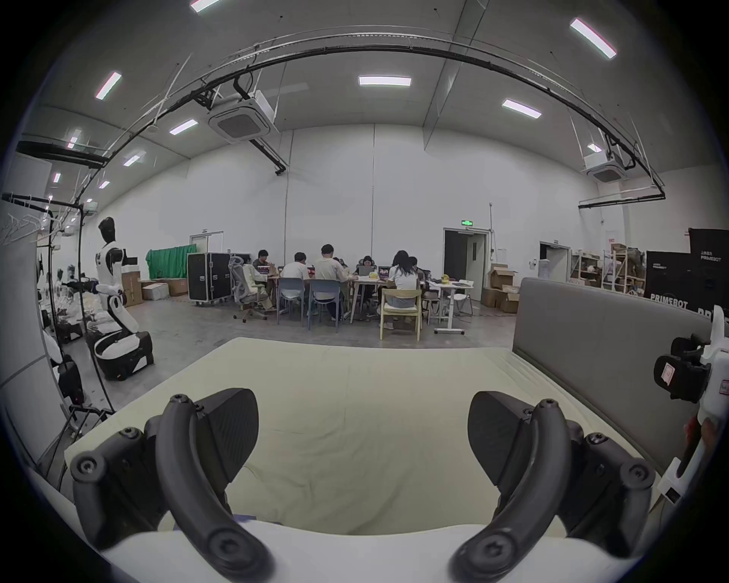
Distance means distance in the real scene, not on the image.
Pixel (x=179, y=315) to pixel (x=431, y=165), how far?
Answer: Approximately 25.2 feet.
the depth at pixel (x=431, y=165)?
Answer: Its depth is about 18.3 feet.
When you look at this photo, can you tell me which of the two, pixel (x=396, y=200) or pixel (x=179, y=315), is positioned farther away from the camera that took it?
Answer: It's pixel (x=396, y=200).
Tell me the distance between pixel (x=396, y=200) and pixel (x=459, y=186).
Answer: Just about 6.7 feet.
